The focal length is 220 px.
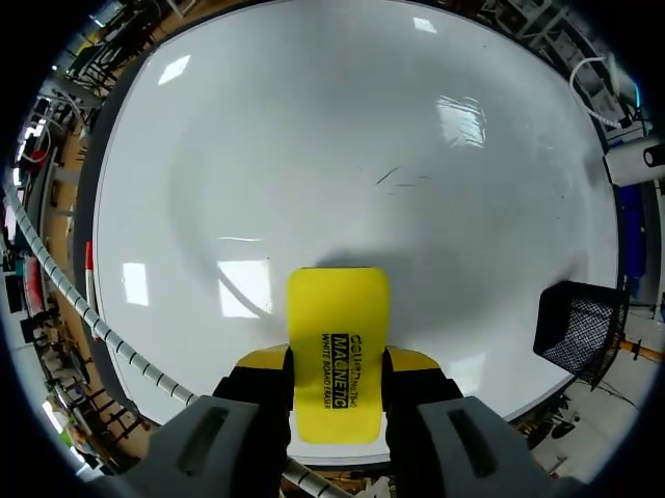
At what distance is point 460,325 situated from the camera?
0.145 meters

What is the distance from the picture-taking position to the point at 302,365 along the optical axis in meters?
0.093

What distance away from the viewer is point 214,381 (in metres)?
0.145

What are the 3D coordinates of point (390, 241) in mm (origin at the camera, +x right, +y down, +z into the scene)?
(35, -9, 144)

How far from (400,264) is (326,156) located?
9.1 centimetres

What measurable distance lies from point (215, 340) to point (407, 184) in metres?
0.188

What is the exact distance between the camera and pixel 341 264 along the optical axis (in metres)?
0.144

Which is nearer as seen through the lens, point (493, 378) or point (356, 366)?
point (356, 366)

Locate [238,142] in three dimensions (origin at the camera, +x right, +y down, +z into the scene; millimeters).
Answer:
(-77, -87, 142)

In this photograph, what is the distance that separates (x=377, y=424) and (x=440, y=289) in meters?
0.100

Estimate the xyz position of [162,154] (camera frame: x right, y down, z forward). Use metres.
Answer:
(-0.166, -0.095, 0.141)

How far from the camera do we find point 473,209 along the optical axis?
14.3cm

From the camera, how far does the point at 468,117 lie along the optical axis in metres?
0.142

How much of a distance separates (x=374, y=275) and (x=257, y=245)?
0.286ft

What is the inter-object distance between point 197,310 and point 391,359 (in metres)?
0.146

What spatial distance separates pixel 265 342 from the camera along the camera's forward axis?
0.475 ft

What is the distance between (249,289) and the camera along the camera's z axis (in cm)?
14.4

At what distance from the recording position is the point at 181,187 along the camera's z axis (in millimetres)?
142

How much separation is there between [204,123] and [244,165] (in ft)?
0.228

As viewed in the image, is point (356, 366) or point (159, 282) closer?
point (356, 366)

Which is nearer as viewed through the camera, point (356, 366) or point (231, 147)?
point (356, 366)
